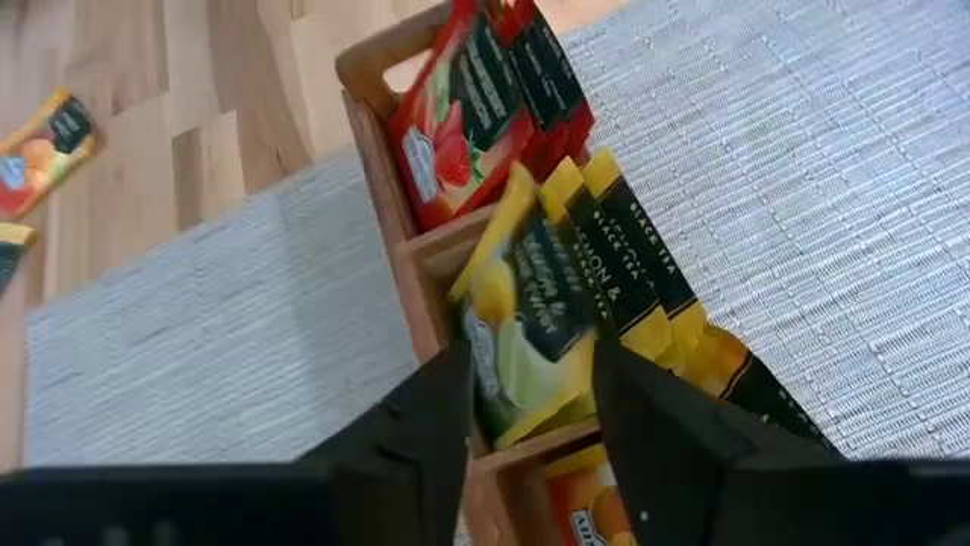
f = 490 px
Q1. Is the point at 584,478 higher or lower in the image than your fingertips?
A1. The point at 584,478 is lower in the image.

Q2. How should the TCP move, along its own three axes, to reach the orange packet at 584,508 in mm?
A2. 14 mm right, 53 mm down and 9 mm forward, relative to the hand.

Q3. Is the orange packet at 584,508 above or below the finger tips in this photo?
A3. The orange packet at 584,508 appears below the finger tips in the photo.

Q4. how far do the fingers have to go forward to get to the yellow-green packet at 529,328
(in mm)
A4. The yellow-green packet at 529,328 is 34 mm ahead.

